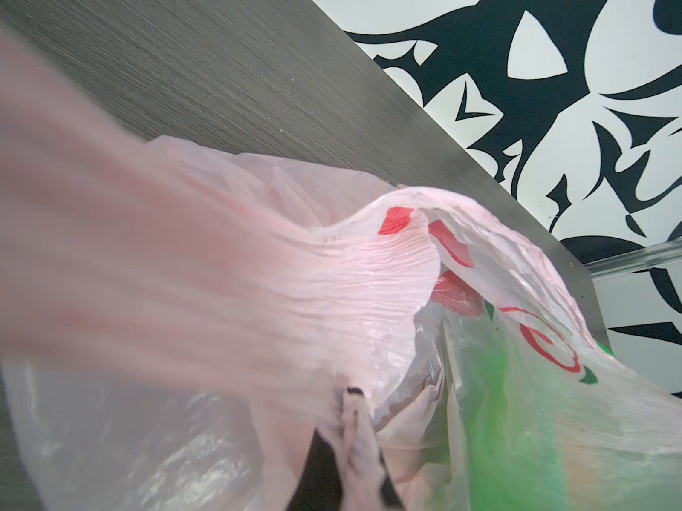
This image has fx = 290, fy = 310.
1. Can you tell me whether the spot at <50, 16> or the spot at <504, 192> is closer to the camera?
a: the spot at <504, 192>
b: the spot at <50, 16>
b
2. distance from camera to the spot at <15, 104>?
a: 0.077 m
b: 0.166 m
c: 0.360 m
d: 0.035 m
b
3. Identify whichever of the spot at <620, 302> and the spot at <639, 17> lies farther from the camera.
a: the spot at <639, 17>
b: the spot at <620, 302>
b
4. Tell me how far into the scene the spot at <269, 84> sits, measured from the camera.
a: 0.490 m
b: 0.290 m
b
5. Tell me the distance between the spot at <50, 16> and the spot at <639, 17>.
a: 1.224 m
b: 0.339 m
c: 0.645 m
c
6. i need the depth for the spot at <587, 221>
a: 0.419 m
b: 0.674 m
b
